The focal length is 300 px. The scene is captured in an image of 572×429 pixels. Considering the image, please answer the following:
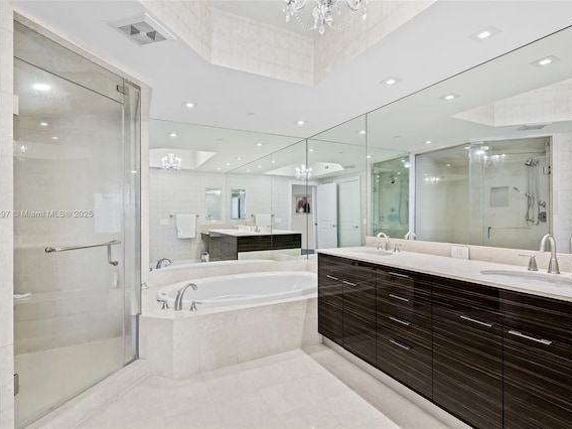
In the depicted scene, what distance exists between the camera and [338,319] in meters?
2.59

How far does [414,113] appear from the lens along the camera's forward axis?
8.95 ft

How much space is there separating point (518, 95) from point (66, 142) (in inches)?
121

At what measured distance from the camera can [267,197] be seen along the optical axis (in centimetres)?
465

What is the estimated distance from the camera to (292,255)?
4.45 m

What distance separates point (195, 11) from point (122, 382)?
2650mm

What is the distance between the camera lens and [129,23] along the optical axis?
1.66 metres

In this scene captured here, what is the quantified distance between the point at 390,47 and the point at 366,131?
1461 millimetres

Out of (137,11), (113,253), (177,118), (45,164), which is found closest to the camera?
(137,11)

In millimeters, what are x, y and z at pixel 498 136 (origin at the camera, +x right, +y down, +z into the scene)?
(1497, -548, 2083)

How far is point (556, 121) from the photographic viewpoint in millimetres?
1779

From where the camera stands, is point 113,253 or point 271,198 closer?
point 113,253

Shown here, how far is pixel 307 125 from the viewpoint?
3.60 m

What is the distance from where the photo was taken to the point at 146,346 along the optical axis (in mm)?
2441

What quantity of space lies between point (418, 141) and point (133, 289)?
2936 millimetres

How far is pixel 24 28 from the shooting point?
169 cm

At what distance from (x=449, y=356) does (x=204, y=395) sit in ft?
5.42

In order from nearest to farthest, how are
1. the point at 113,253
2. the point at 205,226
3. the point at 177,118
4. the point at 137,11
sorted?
the point at 137,11, the point at 113,253, the point at 177,118, the point at 205,226

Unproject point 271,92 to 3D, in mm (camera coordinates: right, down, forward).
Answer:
(-127, -1059, 2565)

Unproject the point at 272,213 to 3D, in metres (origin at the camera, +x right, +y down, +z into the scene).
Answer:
(-0.21, -0.01, 4.61)

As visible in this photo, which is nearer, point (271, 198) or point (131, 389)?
point (131, 389)

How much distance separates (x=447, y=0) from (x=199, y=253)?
3.47m
